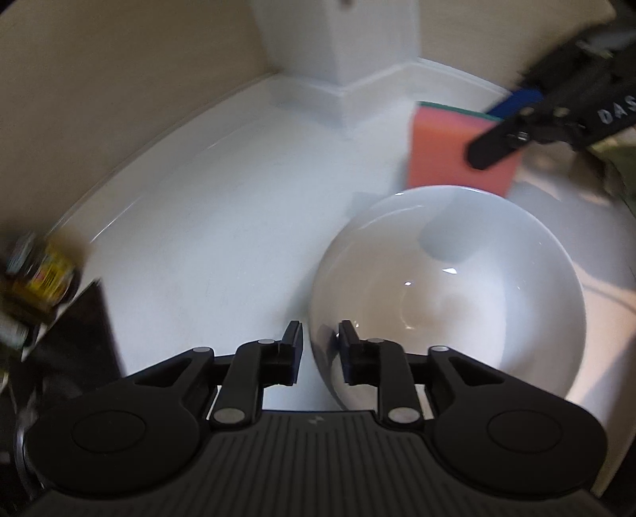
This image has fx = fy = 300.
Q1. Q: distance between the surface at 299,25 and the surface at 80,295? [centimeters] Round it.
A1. 41

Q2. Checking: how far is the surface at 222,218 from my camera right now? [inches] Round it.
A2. 12

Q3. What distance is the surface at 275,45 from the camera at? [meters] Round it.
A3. 0.33

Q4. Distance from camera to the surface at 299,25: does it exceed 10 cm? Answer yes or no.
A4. yes

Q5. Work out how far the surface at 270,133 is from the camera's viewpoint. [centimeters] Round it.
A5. 37

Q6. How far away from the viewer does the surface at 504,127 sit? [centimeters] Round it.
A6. 12

